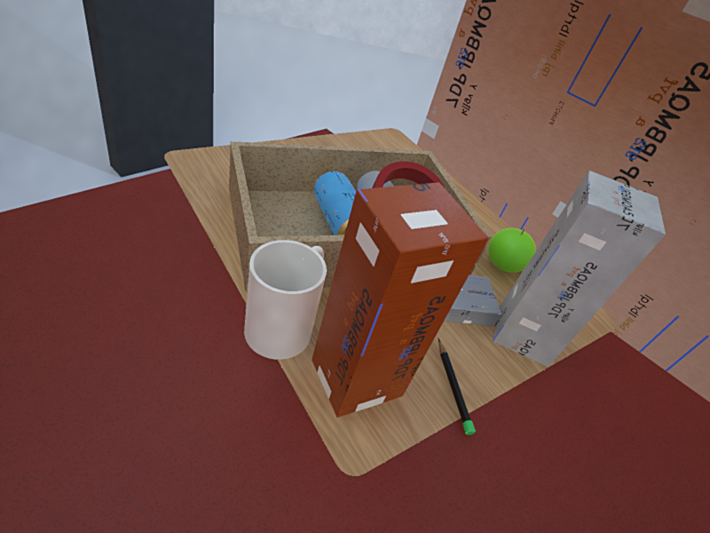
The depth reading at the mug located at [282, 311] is 42 cm.
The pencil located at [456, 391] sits 48 cm from the camera.
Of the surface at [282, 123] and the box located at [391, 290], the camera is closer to the box located at [391, 290].
